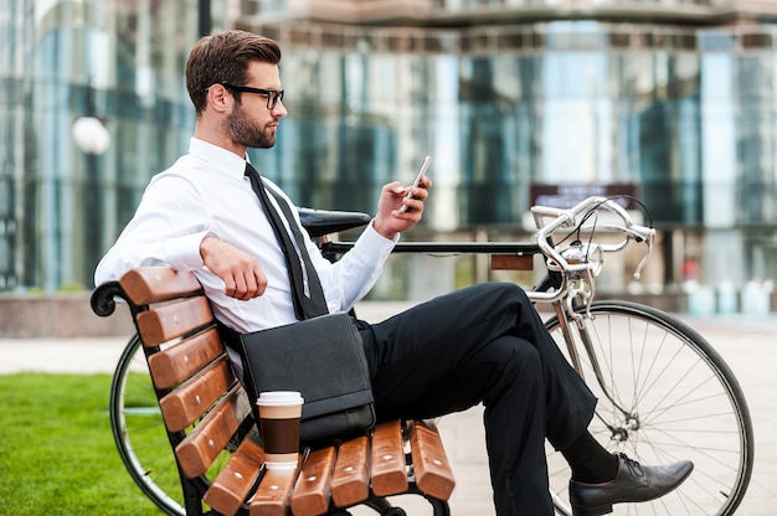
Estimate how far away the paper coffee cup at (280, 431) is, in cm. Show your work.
Edges: (280, 391), (280, 470)
Real size ≈ 18.8 cm
Size in the image = 470 - 391 = 79 px
Focal length ≈ 1030 px
Distance from the camera = focal length * real size / size in the image = 1030 * 18.8 / 79 = 245.1 cm
